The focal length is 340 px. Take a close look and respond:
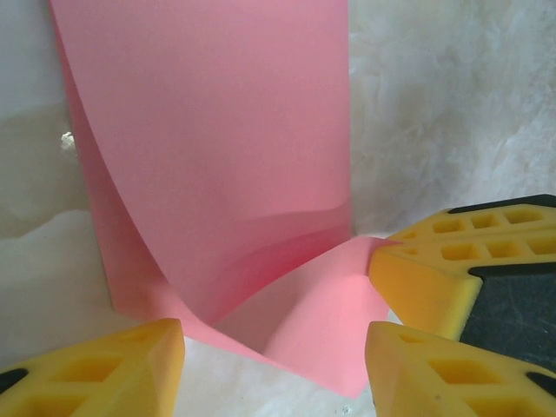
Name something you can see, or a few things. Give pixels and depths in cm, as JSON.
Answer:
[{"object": "tabletop", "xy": [452, 105], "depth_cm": 18.4}]

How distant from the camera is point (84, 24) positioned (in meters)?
0.075

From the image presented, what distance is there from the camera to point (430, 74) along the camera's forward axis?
0.538 feet

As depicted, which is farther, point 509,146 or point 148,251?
point 509,146

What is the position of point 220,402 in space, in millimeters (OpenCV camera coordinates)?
(-19, 69, 123)

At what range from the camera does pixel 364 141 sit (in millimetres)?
143

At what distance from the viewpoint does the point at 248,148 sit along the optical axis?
108 millimetres

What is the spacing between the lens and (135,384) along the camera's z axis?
6.3 centimetres

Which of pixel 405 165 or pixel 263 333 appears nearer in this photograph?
pixel 263 333

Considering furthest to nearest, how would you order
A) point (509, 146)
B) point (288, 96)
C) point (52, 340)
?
point (509, 146)
point (288, 96)
point (52, 340)

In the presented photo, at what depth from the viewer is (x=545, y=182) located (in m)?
0.324

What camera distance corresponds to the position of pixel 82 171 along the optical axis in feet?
0.264

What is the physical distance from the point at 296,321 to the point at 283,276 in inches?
0.87

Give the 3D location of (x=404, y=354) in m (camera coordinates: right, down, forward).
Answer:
(0.027, 0.030, 0.070)

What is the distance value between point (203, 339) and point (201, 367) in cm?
1.1

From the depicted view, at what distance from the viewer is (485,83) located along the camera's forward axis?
204mm

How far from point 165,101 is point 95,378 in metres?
0.067

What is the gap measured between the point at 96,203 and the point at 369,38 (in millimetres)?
115
